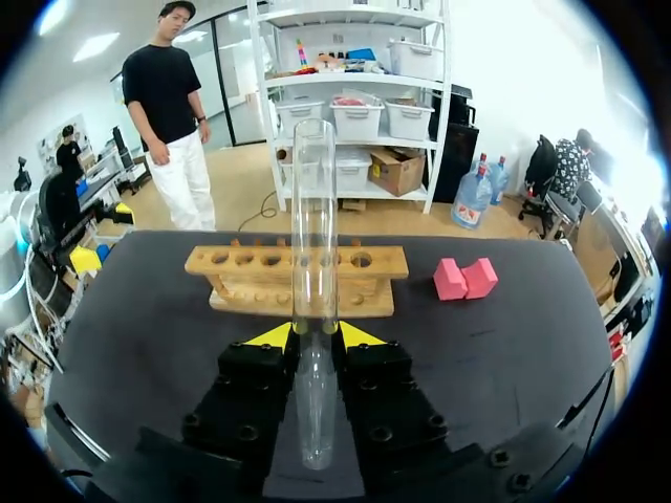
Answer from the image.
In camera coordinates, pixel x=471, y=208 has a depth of 52.4 in.
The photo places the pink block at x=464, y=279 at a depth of 10.3 in.
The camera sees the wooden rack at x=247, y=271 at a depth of 8.3 in.
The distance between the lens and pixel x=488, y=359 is 7.5 in.
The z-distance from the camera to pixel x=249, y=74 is 91.9 in.
